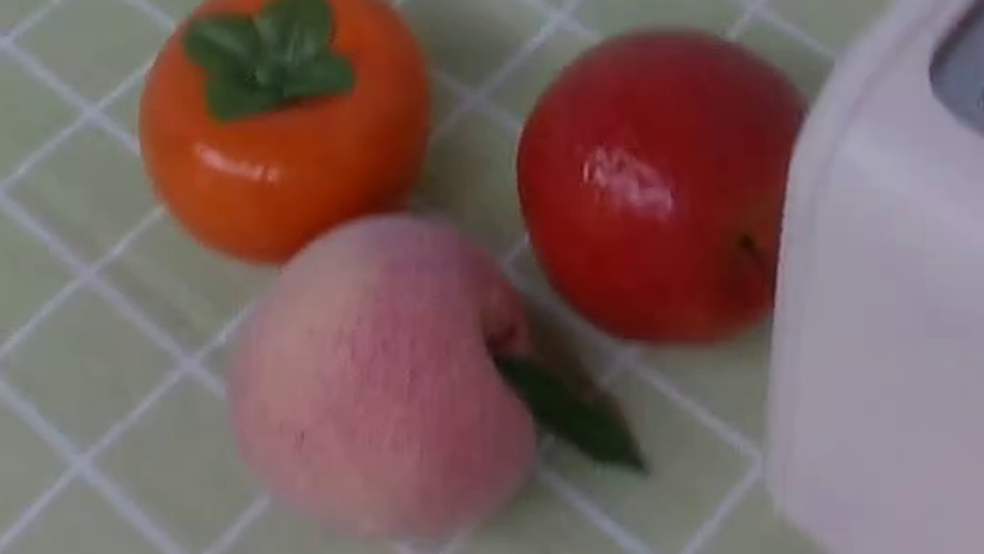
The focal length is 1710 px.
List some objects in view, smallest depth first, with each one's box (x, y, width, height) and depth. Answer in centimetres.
- pink peach: [227, 214, 309, 327], 40.3 cm
- red apple: [517, 30, 288, 314], 42.3 cm

